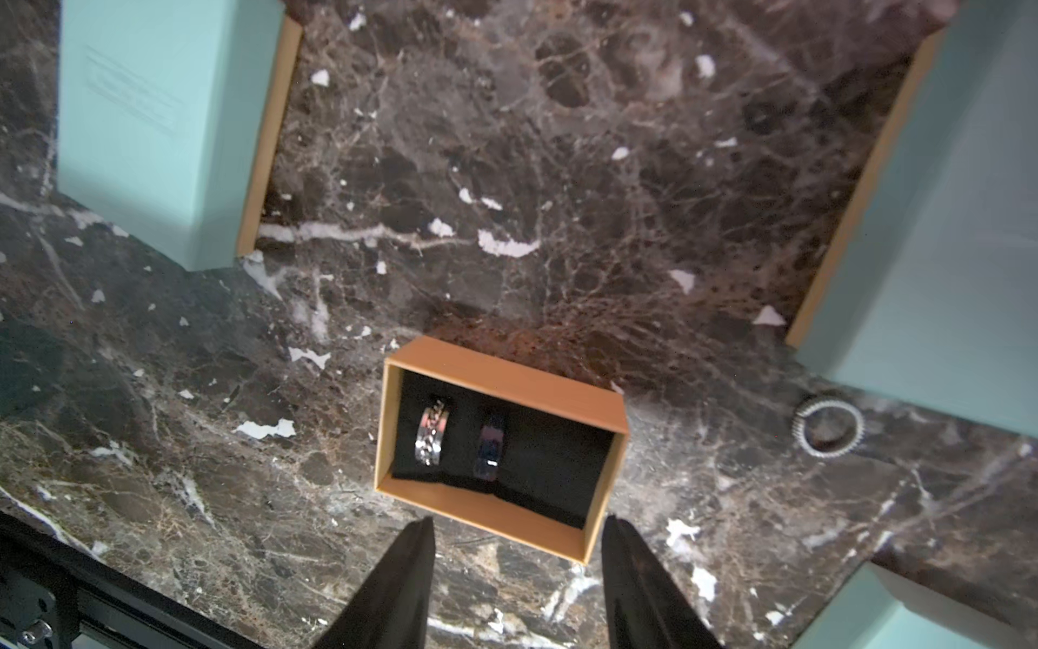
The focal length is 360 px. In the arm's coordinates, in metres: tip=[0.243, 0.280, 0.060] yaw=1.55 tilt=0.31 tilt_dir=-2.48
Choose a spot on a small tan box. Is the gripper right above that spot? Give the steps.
Small tan box: pixel (571, 399)
Going straight down, the gripper lands at: (535, 466)
Gap right in the picture ≈ 0.011 m
Gap up in the picture ≈ 0.026 m
Picture right, in the arm's axes = (cos(yaw), sin(yaw)) = (cos(1.55), sin(1.55)) = (0.021, 1.000)
Picture up, in the arm's axes = (-sin(yaw), cos(yaw)) = (-1.000, 0.021)
Move = gap right · picture right + gap up · picture up = 0.011 · (0.021, 1.000) + 0.026 · (-1.000, 0.021) = (-0.026, 0.012) m
Goal = tip + move = (0.243, 0.280) + (-0.026, 0.012) = (0.217, 0.292) m
Length of the move = √((-0.026)² + 0.012²) = 0.029 m
Lined up (within 0.02 m)? 0.029 ≥ 0.02, so no
